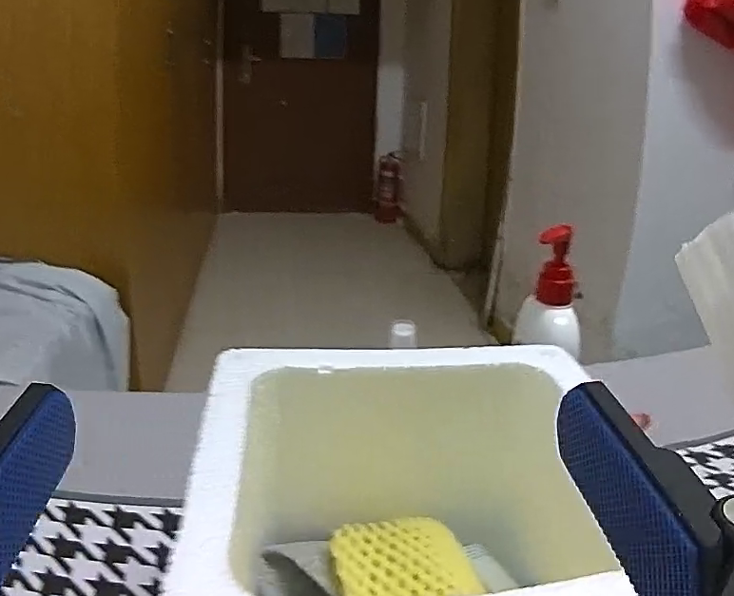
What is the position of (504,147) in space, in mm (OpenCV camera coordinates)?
(571, -601, 2302)

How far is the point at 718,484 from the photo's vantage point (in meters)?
0.414

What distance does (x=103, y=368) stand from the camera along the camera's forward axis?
4.083 feet

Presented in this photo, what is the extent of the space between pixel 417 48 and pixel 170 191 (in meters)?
1.997

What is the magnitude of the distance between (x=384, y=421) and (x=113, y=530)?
218 mm

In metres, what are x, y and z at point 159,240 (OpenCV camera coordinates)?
(-0.665, -0.174, 1.793)

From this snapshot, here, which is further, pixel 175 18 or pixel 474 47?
pixel 474 47

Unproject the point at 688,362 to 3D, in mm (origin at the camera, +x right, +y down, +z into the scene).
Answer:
(375, 86, 609)

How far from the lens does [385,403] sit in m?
0.290

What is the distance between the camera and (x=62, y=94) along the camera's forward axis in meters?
1.157

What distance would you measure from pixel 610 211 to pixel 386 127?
2.545 meters

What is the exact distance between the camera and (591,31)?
148.2cm

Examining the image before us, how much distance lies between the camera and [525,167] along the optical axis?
2.025 m

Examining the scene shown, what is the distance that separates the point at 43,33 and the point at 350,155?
9.364 feet

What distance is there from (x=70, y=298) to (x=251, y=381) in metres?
1.131

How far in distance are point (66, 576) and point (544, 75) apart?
1924 millimetres

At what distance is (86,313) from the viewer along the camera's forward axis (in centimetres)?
120.6

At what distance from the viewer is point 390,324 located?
8.003 feet

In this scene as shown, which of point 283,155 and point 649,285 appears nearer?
point 649,285

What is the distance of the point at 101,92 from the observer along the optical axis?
1.173 m

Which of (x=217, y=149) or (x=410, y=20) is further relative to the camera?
(x=217, y=149)

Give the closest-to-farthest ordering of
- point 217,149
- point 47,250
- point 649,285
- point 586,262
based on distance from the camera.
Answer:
point 47,250, point 649,285, point 586,262, point 217,149

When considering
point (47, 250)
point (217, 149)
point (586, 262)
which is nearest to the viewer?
point (47, 250)
